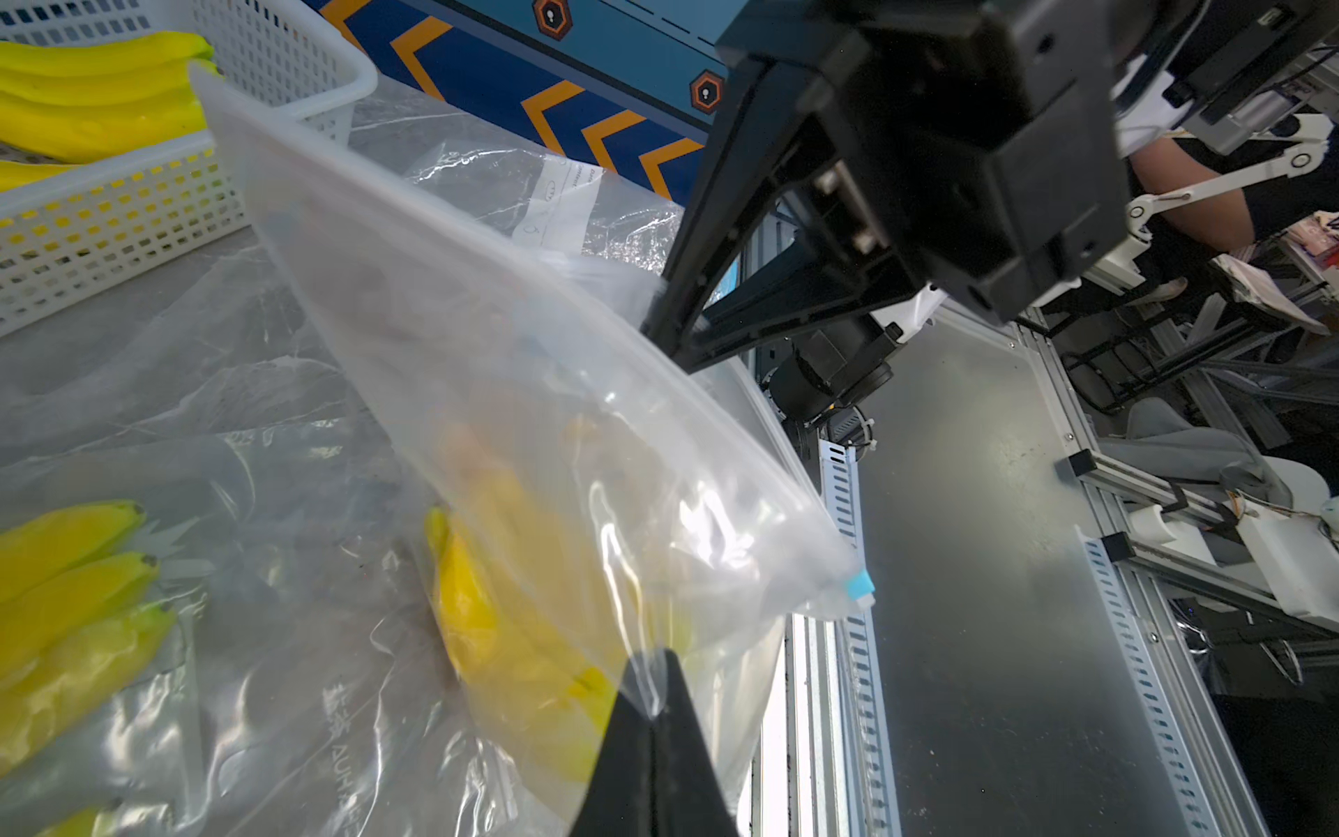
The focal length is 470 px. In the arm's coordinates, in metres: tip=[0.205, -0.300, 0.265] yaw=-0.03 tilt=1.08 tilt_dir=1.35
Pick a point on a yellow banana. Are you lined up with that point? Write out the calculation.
Yellow banana: pixel (127, 646)
Where the gripper would land if it went straight down: (522, 721)
Error right in the picture ≈ -0.195 m
Error up in the picture ≈ 0.026 m
Picture right, in the arm's axes = (cos(yaw), sin(yaw)) = (cos(-0.03), sin(-0.03)) = (1.000, -0.030)
Picture up, in the arm's axes = (-sin(yaw), cos(yaw)) = (0.030, 1.000)
Move = error right × picture right + error up × picture up = -0.195 × (1.000, -0.030) + 0.026 × (0.030, 1.000) = (-0.194, 0.032) m
Goal = tip + move = (0.205, -0.300) + (-0.194, 0.032) = (0.011, -0.268) m
Length of the move = √((-0.194)² + 0.032²) = 0.197 m
Lined up (within 0.02 m)? 0.197 ≥ 0.02, so no
